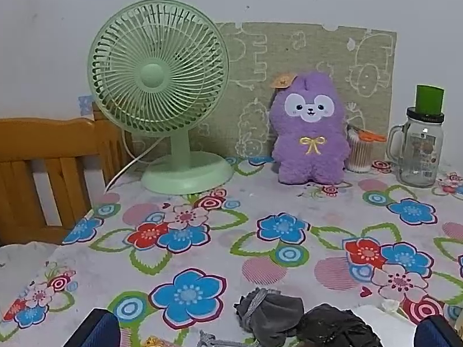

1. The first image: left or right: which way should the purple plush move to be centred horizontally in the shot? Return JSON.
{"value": "left"}
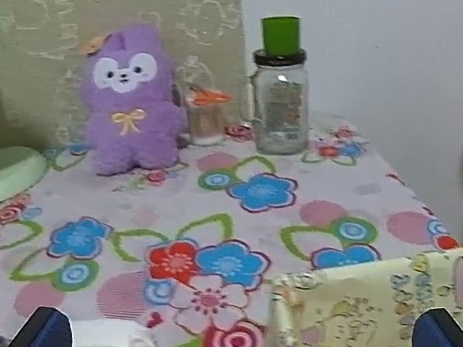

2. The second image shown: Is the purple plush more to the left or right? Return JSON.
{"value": "left"}
